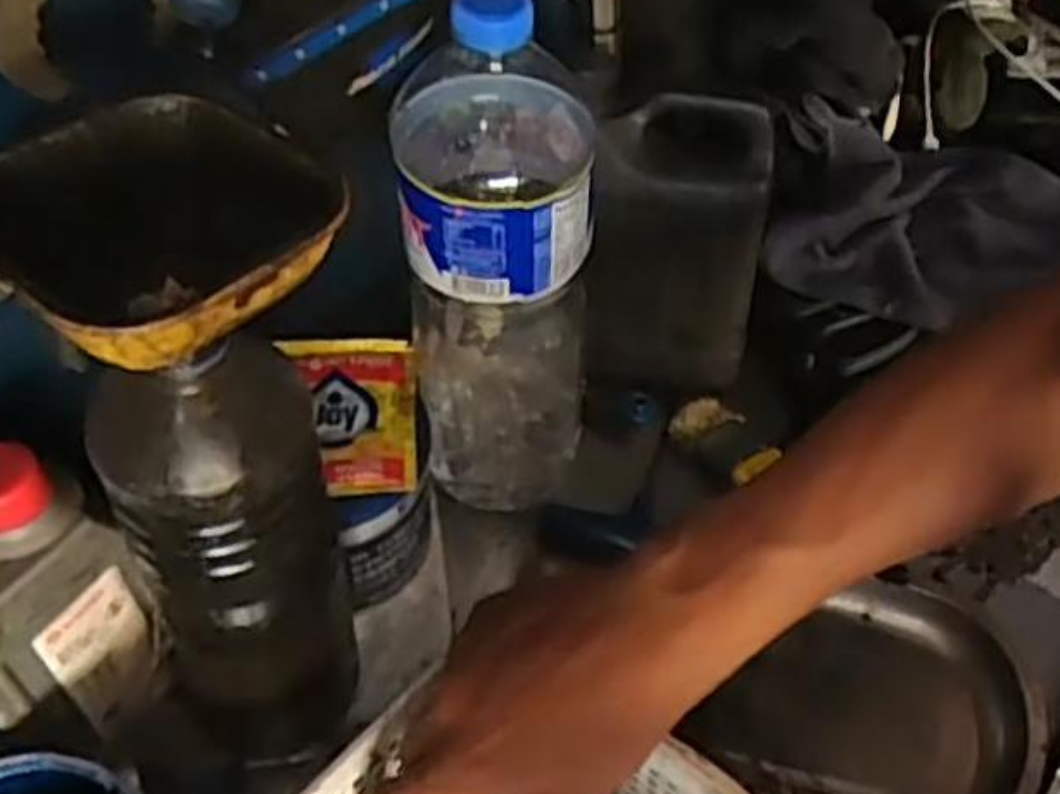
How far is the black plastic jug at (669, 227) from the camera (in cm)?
65.1
